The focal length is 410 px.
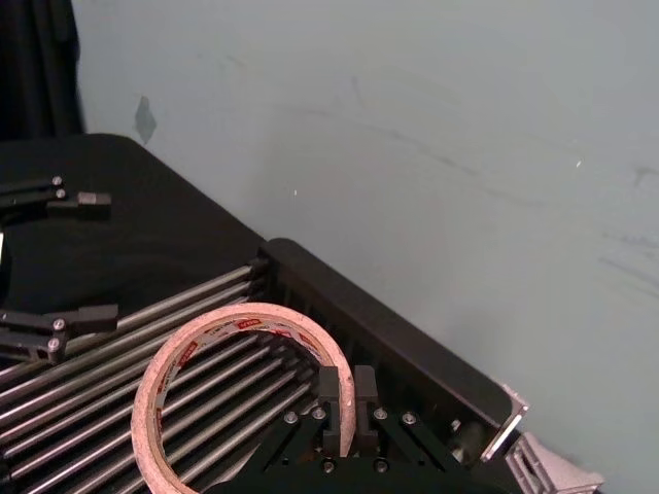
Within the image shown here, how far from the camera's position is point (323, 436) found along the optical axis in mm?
145

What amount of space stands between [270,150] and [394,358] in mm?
286

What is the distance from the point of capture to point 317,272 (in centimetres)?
31.8

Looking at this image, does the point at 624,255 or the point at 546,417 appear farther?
the point at 546,417

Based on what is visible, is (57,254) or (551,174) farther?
(57,254)

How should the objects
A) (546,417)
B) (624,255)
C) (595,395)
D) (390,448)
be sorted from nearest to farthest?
(390,448)
(624,255)
(595,395)
(546,417)

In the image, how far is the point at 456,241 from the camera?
338 millimetres

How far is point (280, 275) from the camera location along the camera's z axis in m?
0.32

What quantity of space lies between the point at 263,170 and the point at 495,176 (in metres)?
0.27

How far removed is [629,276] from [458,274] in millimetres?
120

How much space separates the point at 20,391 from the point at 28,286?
184mm

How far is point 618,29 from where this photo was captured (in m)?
0.23

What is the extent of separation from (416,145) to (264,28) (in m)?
0.21

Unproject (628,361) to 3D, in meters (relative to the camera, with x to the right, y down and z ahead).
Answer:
(0.205, 0.075, 0.278)

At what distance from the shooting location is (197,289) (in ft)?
0.97

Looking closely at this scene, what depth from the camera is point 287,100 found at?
415 mm

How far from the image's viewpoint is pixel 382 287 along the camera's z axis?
1.336ft

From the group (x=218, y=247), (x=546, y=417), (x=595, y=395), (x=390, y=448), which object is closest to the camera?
(x=390, y=448)

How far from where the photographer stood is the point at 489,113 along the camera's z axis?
29.0 centimetres

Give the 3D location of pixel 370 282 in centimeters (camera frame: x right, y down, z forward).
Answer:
(3.9, 3.0, 41.6)

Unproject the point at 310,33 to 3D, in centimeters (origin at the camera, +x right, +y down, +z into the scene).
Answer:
(-2.0, -20.3, 37.1)

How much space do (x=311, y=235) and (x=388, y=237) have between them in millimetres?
106

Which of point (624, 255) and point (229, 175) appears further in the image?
point (229, 175)
